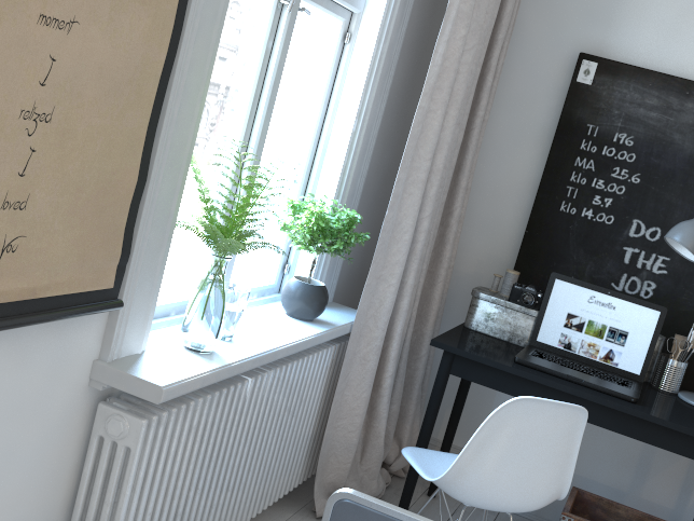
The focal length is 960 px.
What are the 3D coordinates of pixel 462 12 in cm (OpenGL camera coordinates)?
(39, 82, -319)

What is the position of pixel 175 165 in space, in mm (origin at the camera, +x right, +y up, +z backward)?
(-391, 216, -2220)

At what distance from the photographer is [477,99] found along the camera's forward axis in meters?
3.69

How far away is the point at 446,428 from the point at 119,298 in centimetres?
206

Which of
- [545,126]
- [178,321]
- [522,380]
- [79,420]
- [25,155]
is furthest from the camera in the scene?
[545,126]

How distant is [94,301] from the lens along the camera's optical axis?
2.05 m

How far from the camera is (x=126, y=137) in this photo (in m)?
1.98

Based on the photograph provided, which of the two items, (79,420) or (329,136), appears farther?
(329,136)

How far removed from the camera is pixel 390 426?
3740 millimetres

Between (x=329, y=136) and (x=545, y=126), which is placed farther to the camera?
(x=545, y=126)

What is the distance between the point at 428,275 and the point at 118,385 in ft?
6.04

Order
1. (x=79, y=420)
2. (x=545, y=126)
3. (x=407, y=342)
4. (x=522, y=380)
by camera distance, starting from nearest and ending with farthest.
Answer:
(x=79, y=420), (x=522, y=380), (x=407, y=342), (x=545, y=126)

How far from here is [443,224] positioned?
376 cm

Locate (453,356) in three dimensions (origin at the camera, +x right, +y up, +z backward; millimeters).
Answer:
(375, -339, -3347)

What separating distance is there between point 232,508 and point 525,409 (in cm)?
93

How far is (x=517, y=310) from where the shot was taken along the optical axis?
3.61 m

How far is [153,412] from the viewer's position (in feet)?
7.46

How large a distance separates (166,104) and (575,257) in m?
2.20

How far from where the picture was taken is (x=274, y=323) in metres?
2.98

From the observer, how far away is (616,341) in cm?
349

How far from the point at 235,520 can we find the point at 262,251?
86 cm

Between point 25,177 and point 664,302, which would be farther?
point 664,302

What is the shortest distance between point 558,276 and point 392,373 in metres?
0.72
